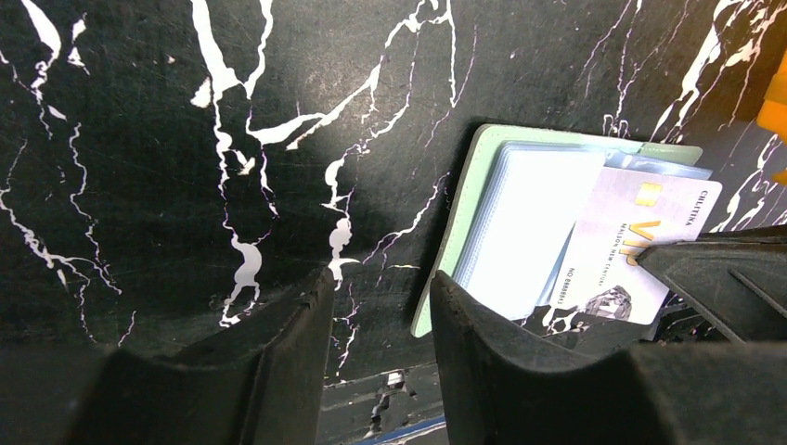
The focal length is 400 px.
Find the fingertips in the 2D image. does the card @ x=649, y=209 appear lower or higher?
higher
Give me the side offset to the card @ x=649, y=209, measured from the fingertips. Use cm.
right by 13 cm
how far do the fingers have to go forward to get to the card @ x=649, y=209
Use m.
approx. 0.04 m
